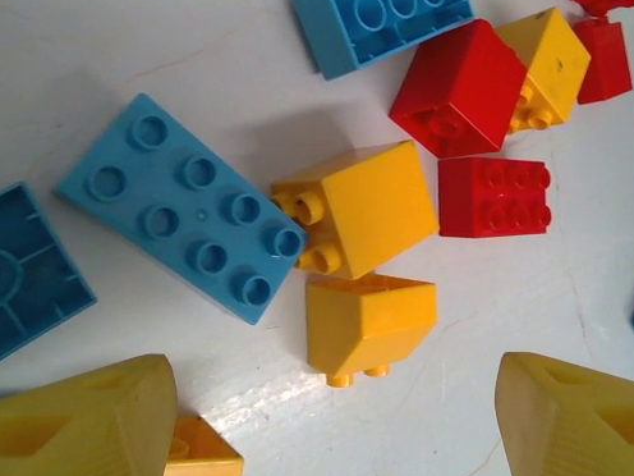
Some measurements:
In the photo, does the yellow lego at (x=371, y=323) sit to the right or to the left of the fingertips?

right

In the picture, would the big blue lego at (x=179, y=206) be moved right or left to get to the yellow lego at (x=371, y=323)?

right

Determine whether a 70 mm forward translation of the gripper leaves the fingertips short of the point level with the yellow lego at (x=371, y=323).

no

To get to the big blue lego at (x=179, y=206), does the yellow lego at (x=371, y=323) need to travel up or down in the frame?

up

